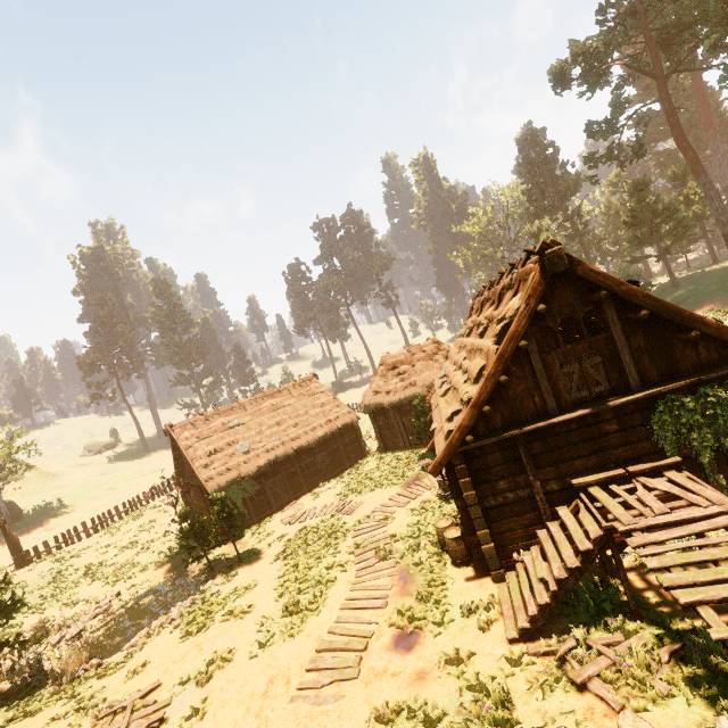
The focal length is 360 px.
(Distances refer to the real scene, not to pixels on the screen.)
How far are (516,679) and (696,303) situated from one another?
35.5 metres

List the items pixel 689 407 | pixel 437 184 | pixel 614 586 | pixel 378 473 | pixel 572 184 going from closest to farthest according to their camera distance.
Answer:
pixel 614 586 → pixel 689 407 → pixel 378 473 → pixel 572 184 → pixel 437 184

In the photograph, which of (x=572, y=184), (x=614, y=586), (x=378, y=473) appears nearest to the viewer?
(x=614, y=586)

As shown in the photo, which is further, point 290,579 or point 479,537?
point 290,579

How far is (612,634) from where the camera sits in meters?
7.18

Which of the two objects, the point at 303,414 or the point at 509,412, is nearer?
the point at 509,412

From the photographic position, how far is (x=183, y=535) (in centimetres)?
1814

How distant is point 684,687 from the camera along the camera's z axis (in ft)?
18.3

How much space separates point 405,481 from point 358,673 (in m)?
11.0

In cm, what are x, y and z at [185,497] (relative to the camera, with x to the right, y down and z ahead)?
(-1387, 1041, 2836)

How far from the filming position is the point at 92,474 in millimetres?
53281

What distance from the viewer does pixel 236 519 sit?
58.3 ft

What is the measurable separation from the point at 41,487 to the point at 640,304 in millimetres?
67664

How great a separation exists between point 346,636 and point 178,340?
7163 centimetres

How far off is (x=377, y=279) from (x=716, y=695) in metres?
78.2

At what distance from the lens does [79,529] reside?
31375 mm

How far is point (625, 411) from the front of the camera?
9.21m

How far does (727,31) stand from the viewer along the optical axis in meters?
23.0

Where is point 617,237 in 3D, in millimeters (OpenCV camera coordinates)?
(37177, -18631, 53469)

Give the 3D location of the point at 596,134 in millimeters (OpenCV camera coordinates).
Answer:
(20250, -19953, 31688)

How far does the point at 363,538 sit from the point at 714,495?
441 inches

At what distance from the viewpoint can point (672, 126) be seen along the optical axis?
28.2 m

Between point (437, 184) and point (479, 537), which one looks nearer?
point (479, 537)
